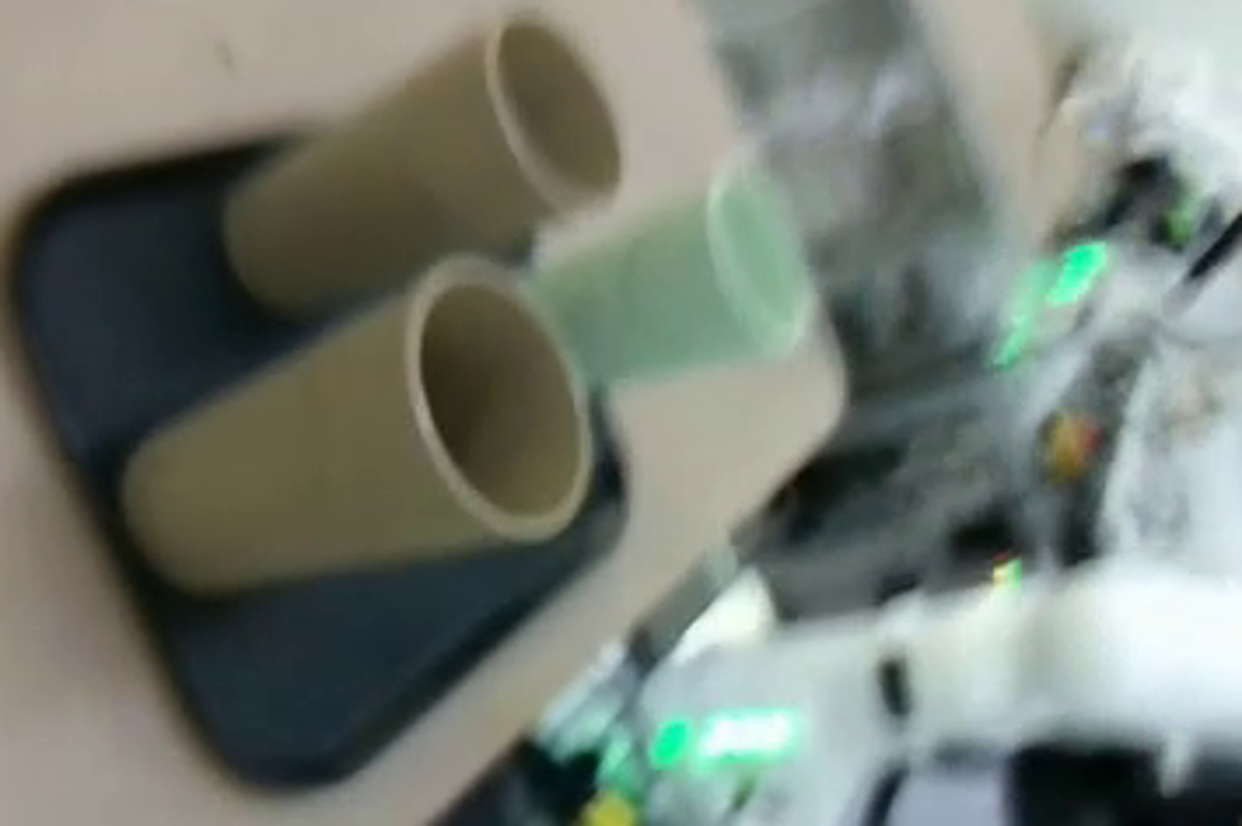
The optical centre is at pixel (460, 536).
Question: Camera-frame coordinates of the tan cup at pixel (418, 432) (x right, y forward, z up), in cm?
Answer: [-1.2, 36.5, 3.0]

